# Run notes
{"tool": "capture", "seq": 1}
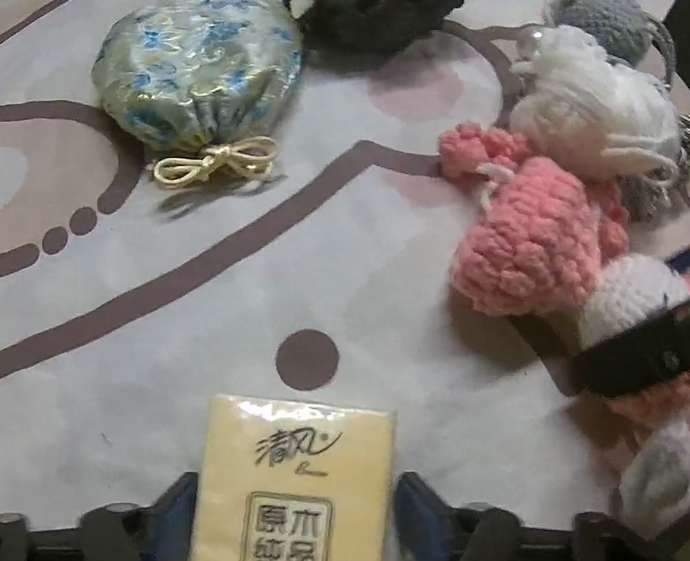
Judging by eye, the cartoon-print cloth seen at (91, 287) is 17.7 cm from the camera.
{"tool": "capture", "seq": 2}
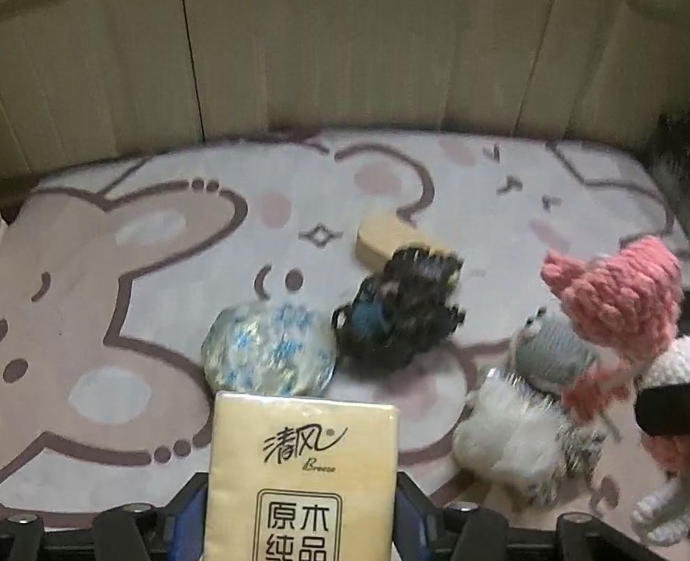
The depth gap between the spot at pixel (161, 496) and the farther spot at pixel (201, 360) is 6.9 cm.
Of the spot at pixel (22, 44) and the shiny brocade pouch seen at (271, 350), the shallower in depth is the shiny brocade pouch seen at (271, 350).
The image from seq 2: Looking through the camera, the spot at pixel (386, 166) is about 51.6 cm away.
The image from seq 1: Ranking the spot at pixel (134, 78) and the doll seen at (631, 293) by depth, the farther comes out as the spot at pixel (134, 78).
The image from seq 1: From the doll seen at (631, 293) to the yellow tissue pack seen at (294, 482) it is 11.5 cm.
